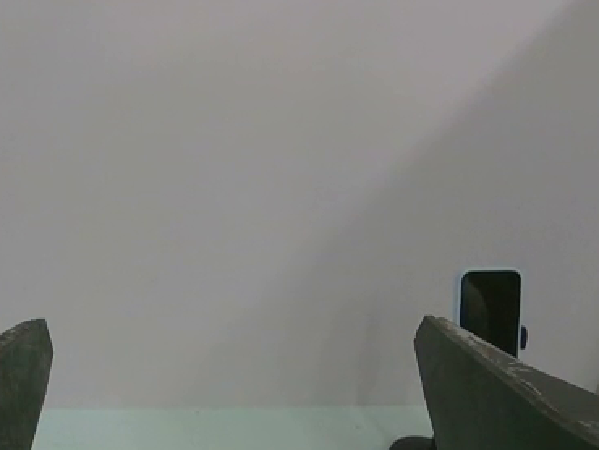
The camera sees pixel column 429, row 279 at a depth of 90.4 centimeters.
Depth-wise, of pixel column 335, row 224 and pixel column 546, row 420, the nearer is pixel column 546, row 420.
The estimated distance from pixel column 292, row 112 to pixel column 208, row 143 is 10.8 centimeters.
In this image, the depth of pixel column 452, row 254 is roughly 90.6 centimeters.
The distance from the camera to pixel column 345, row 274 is 85.2 centimeters.
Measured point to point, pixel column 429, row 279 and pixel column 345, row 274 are 13.1 centimeters apart.
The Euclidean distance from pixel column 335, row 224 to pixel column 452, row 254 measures 18.9 centimeters.
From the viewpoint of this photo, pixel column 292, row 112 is 76.3 centimeters away.
